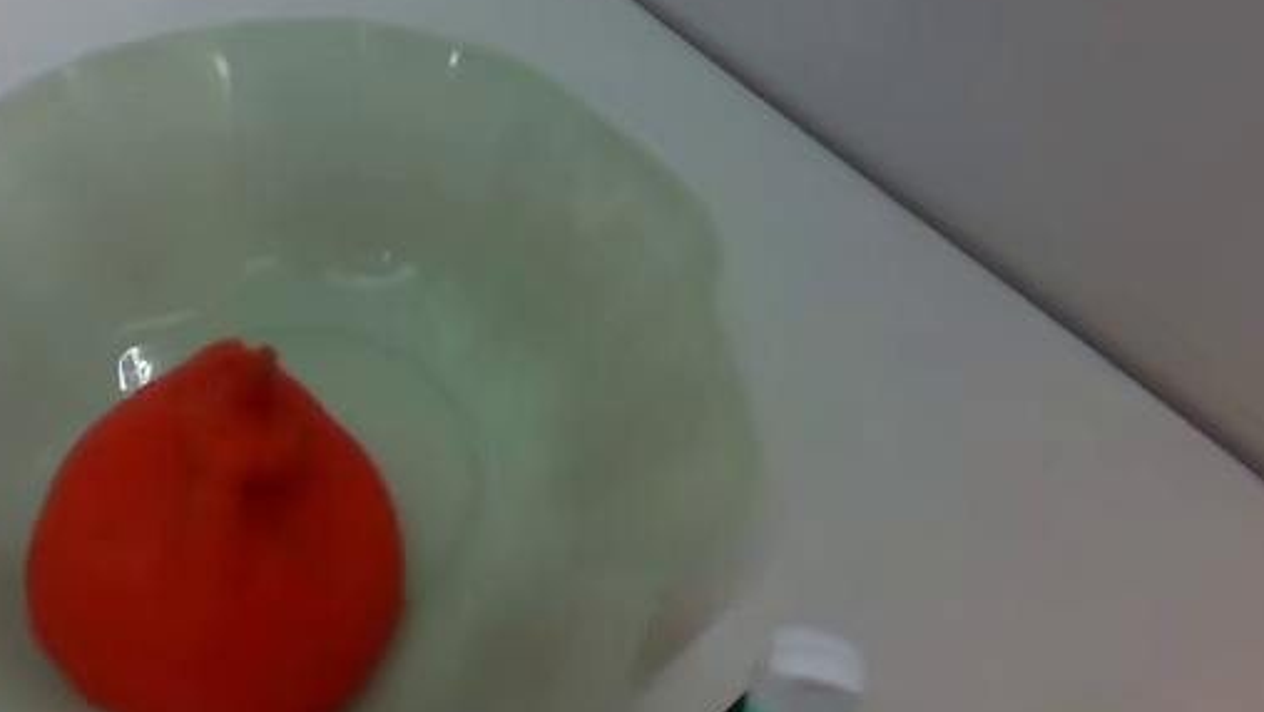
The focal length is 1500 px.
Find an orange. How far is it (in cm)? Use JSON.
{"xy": [217, 553], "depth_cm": 30.9}
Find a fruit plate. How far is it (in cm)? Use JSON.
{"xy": [511, 135], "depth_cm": 39.8}
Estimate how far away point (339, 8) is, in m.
0.49
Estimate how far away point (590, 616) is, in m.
0.34
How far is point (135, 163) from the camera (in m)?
0.40
